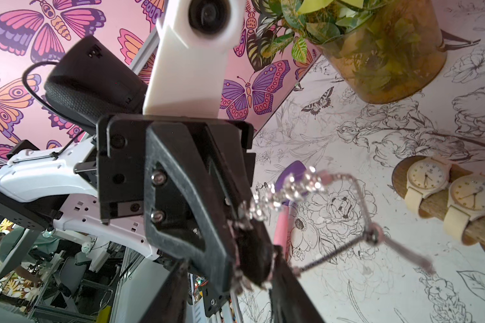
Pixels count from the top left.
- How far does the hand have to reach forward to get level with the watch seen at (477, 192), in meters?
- Approximately 0.088 m.
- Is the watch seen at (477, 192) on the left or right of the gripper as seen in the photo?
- Right.
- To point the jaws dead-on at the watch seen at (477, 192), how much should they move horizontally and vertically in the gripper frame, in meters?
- Right: 0.209 m, down: 0.028 m.
